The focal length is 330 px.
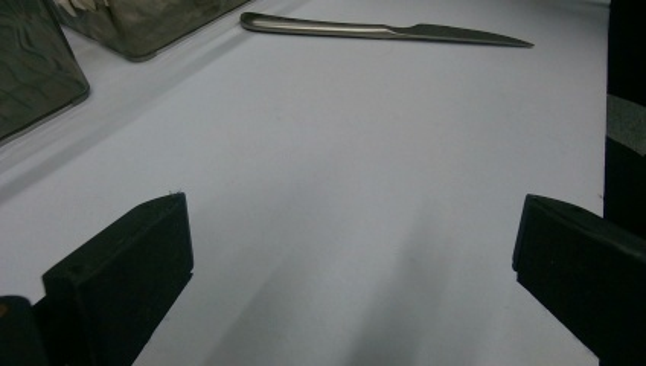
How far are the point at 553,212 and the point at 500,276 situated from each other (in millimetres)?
84

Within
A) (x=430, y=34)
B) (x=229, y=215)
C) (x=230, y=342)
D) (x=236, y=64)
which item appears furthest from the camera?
(x=430, y=34)

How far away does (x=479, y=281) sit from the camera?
14.2 centimetres

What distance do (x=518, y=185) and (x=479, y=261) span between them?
59 mm

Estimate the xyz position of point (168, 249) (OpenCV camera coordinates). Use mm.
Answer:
(-35, 15, 74)

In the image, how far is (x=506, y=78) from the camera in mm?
241

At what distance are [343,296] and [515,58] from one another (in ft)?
0.79

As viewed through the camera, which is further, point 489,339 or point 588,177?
point 588,177

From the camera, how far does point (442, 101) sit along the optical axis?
215 mm

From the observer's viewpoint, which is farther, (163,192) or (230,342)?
(163,192)

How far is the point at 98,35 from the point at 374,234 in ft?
0.66

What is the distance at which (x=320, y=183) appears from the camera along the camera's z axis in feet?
0.53

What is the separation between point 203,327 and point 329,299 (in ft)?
0.15

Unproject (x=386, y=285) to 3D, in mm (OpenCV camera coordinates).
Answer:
(26, 42, 136)

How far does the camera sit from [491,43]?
0.27 meters

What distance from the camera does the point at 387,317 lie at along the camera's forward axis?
12.8cm

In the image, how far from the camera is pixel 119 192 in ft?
0.48

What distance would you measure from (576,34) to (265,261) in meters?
0.35

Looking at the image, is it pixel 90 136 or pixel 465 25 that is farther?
pixel 465 25

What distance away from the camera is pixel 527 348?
0.13m

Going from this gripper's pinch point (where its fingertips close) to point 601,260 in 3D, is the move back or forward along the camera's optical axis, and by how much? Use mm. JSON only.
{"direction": "back", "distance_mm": 51}

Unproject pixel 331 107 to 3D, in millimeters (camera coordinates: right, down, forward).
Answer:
(5, -45, 199)

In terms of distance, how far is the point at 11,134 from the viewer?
156 millimetres

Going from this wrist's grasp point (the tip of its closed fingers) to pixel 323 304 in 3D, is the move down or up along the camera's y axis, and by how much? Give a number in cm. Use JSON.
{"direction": "down", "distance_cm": 3.9}

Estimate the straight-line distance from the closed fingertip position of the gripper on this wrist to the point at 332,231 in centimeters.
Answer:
3.7

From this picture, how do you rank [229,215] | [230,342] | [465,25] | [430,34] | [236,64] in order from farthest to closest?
[465,25] > [430,34] > [236,64] > [229,215] > [230,342]

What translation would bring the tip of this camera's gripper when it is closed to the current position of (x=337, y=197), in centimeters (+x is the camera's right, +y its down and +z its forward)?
(-0.3, -0.1, 4.6)
